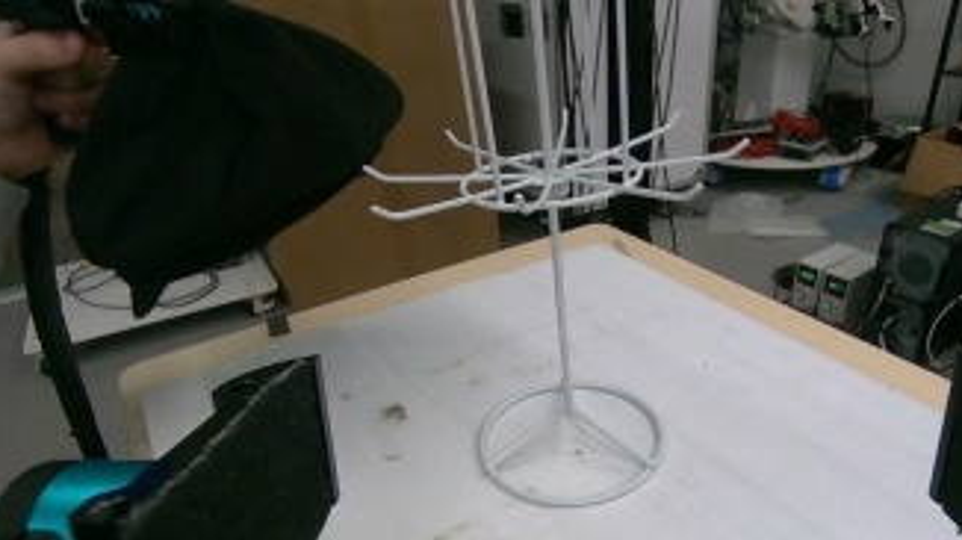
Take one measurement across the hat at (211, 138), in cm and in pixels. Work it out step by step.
Physical size: about 20.1 cm
Endpoints: (80, 243), (334, 41)
Size in pixels = sqrt((334 - 80)^2 + (243 - 41)^2) = 325 px
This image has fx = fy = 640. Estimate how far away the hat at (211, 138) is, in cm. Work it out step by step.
Distance = focal length * physical size / size in pixels = 640 * 20.1 / 325 = 39.6 cm
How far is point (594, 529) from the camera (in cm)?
40.0
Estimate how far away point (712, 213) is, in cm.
283.9
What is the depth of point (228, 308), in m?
2.209
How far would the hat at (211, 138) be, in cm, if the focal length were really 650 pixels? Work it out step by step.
Distance = focal length * physical size / size in pixels = 650 * 20.1 / 325 = 40.2 cm
